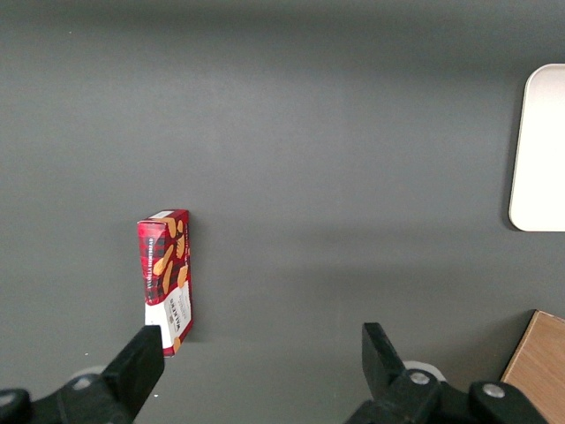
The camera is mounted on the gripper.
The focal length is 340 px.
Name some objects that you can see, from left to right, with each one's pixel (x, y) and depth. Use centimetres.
- red cookie box: [163, 237], 45.6 cm
- brown wooden block: [537, 367], 53.9 cm

